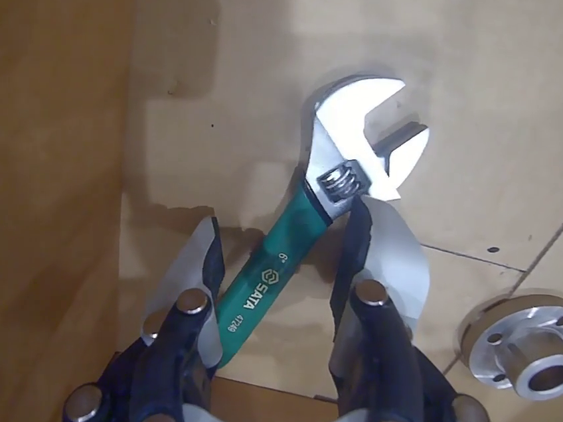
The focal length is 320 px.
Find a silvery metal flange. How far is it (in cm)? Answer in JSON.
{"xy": [526, 344], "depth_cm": 13.5}
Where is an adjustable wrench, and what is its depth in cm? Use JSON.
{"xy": [343, 166], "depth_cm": 11.5}
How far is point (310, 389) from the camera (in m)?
0.176
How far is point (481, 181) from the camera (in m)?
0.118
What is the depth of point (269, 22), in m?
0.099
